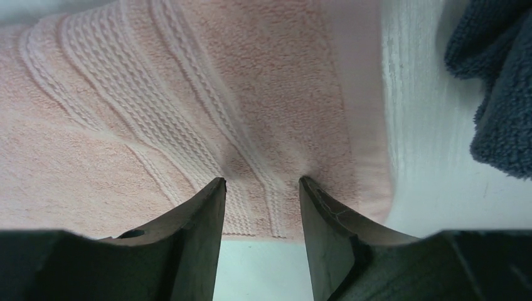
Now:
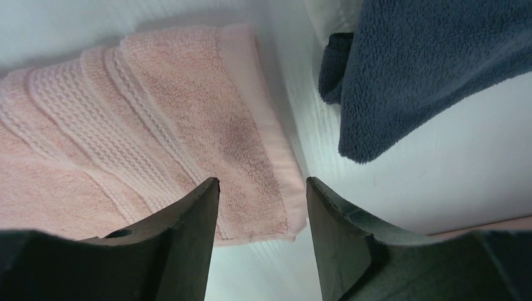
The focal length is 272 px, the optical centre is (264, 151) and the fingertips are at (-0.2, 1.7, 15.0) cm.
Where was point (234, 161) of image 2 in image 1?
[308, 152]
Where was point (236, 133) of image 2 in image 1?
[316, 115]
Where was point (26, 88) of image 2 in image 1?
[58, 39]
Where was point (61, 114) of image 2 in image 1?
[99, 75]
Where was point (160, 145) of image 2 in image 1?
[214, 124]
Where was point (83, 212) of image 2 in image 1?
[125, 189]
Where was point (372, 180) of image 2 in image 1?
[483, 189]
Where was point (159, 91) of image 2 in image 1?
[220, 50]
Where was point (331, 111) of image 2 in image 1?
[456, 91]
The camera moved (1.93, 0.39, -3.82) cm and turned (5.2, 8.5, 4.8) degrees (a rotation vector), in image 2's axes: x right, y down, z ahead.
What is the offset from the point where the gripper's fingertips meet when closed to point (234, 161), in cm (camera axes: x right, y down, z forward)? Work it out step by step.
Same point in image 1: (308, 152)
Lens distortion: small
With the camera's turn undone = (308, 152) rotated by (-5.2, -8.5, -4.8) degrees = (268, 175)
Shift in x = 268 - 234 = 34 px
Pixels from centre = 268 - 264 = 4 px
Depth = (focal length * move right - pixels from centre * move ahead) / shift = (272 * 1.93 - 4 * (-3.82)) / 34 = (524.96 - (-15.28)) / 34 = 540.24 / 34 = 15.9 cm
Right of the camera = (x - centre x) * depth / focal length = (234 - 264) * 15.9 / 272 = -1.8 cm
Down from the camera = (y - centre y) * depth / focal length = (161 - 151) * 15.9 / 272 = 0.6 cm
Offset = (right, down, depth) - fingertips = (-1.8, 0.6, 15.9) - (-0.2, 1.7, 15.0) = (-1.6, -1.1, 0.9) cm
Is that point where the fingertips would close? maybe
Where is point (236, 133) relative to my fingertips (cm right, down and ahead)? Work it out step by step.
Same point in image 1: (316, 115)
Lens distortion: small
With the camera's turn undone = (316, 115) rotated by (-5.2, -8.5, -4.8) degrees = (273, 138)
Shift in x = 273 - 236 = 37 px
Pixels from centre = 273 - 264 = 9 px
Depth = (focal length * move right - pixels from centre * move ahead) / shift = (272 * 1.93 - 9 * (-3.82)) / 37 = (524.96 - (-34.38)) / 37 = 559.34 / 37 = 15.1 cm
Right of the camera = (x - centre x) * depth / focal length = (236 - 264) * 15.1 / 272 = -1.6 cm
Down from the camera = (y - centre y) * depth / focal length = (133 - 151) * 15.1 / 272 = -1.0 cm
Offset = (right, down, depth) - fingertips = (-1.6, -1.0, 15.1) - (-0.2, 1.7, 15.0) = (-1.4, -2.7, 0.1) cm
Is that point where the fingertips would close? no
